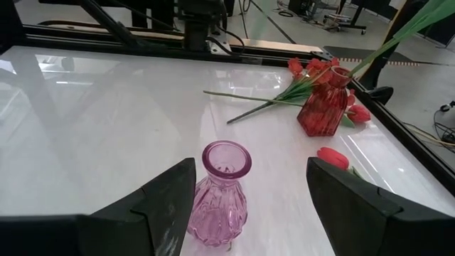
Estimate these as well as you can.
<question>You're trying to reach the red vase at (326, 107). Move left or right?</question>
<answer>Right.</answer>
<question>Vertically, in the tool's frame, how far is it from the tool tip's line to the pink vase at (222, 192)? I need it in inches. No need to be exact. Say it as you would aloud.</question>
<answer>Two inches down.</answer>
<question>Where along the depth axis is the pink vase at (222, 192), counting from the camera? I need it in inches. No need to be exact. Say it as you would aloud.</question>
<answer>Seven inches.</answer>
<question>Robot, how far forward along the gripper's axis is the red vase at (326, 107) from your fingertips? I need it in inches. No need to be exact. Say it as you would aloud.</question>
<answer>Ten inches.</answer>
<question>Need to know: does aligning with the pink vase at (222, 192) require a leftward move of the jaws? (yes/no)</question>
<answer>Yes.</answer>
